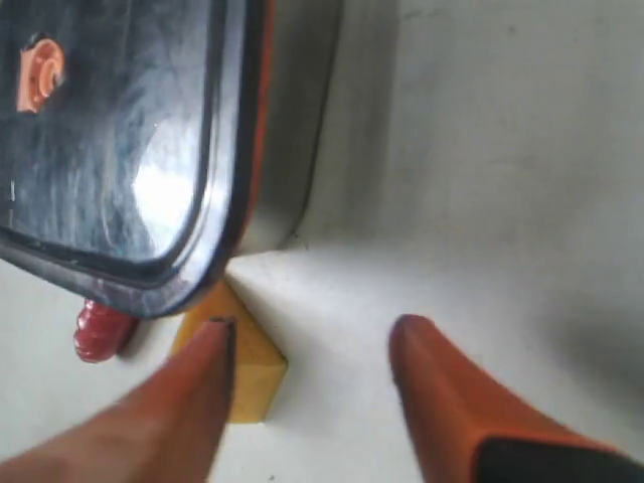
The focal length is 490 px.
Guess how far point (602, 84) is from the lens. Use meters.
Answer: 0.128 meters
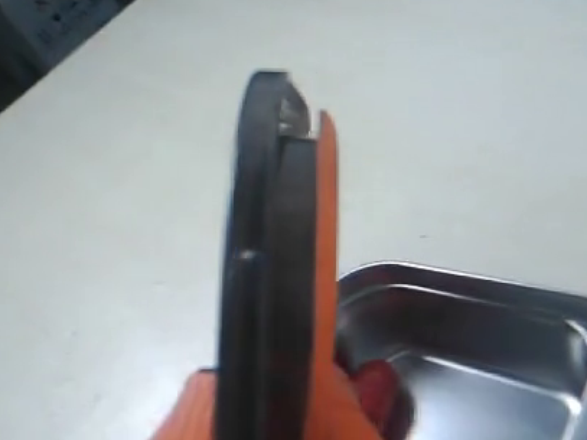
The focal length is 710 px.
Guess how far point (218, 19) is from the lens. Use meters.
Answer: 0.755 meters
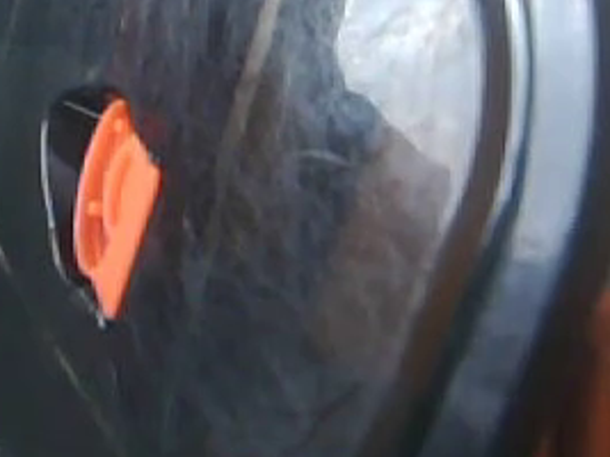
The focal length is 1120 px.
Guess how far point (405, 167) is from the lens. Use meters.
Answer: 0.106 meters
